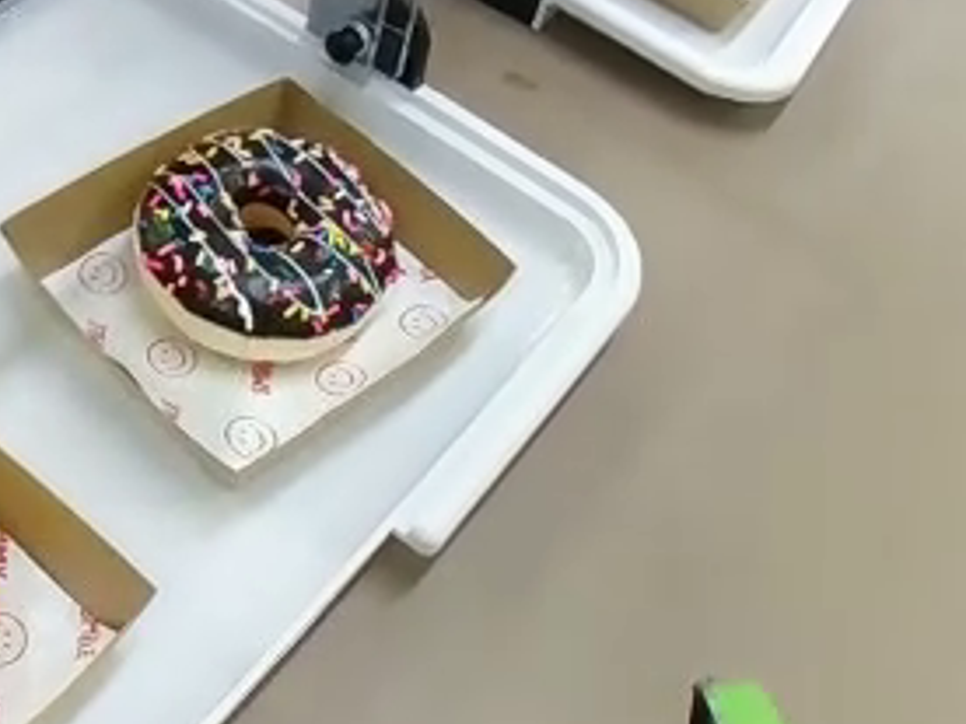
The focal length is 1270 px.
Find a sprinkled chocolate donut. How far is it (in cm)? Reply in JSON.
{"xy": [264, 239], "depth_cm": 44.9}
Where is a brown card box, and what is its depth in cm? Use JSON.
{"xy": [15, 501], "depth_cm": 38.6}
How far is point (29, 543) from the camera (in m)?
0.389
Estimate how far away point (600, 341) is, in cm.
46.1
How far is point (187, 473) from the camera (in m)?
0.423
